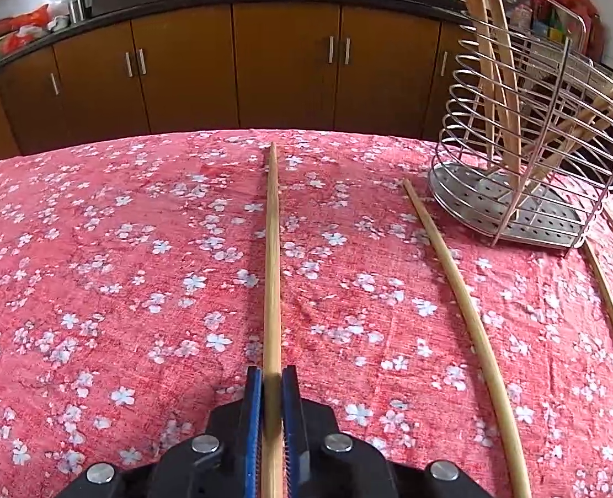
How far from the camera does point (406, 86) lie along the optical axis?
1.189 meters

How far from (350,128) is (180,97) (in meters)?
0.683

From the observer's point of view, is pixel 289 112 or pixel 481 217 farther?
pixel 289 112

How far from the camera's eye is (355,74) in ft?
3.813

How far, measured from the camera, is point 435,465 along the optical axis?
6.4cm

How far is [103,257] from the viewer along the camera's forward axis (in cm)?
16.8

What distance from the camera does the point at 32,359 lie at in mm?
117

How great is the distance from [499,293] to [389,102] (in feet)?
4.126

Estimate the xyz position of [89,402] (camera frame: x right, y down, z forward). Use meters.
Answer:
(-0.088, 0.061, 0.108)

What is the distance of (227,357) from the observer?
131mm

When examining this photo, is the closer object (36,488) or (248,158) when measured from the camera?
(36,488)

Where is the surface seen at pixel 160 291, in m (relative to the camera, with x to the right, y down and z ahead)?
(-0.070, 0.020, 0.153)

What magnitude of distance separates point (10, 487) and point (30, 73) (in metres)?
1.627

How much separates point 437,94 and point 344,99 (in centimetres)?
38.3

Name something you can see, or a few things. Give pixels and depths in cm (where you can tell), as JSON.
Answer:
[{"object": "wire utensil holder", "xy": [533, 154]}, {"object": "red flowered tablecloth", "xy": [52, 320], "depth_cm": 13.4}]

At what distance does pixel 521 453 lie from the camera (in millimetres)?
98

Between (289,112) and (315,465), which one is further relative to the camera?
(289,112)

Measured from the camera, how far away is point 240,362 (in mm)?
130
